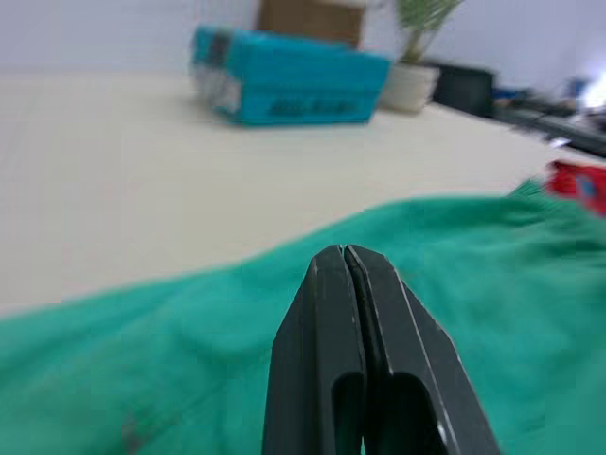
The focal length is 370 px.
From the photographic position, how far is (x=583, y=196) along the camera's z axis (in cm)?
34.2

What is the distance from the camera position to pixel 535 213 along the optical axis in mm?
294

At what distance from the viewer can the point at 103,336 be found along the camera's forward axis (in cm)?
13.0

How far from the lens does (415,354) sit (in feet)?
0.20

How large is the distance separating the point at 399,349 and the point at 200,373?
0.281 ft

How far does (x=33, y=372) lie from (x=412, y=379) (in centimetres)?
12.3

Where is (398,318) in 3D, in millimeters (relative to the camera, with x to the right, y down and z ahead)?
(17, 16, 67)

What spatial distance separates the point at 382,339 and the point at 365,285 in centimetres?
1.3

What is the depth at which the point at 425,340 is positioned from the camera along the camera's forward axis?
0.209ft

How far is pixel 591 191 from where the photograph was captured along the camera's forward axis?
13.68 inches

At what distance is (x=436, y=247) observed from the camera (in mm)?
228

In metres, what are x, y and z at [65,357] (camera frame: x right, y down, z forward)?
(-0.079, 0.044, 0.123)

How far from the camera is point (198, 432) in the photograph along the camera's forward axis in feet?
0.37

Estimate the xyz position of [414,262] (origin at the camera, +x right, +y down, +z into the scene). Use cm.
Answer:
(6.3, 2.0, 21.2)

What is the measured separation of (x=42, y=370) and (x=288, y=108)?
354mm

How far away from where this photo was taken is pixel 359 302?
0.07 meters
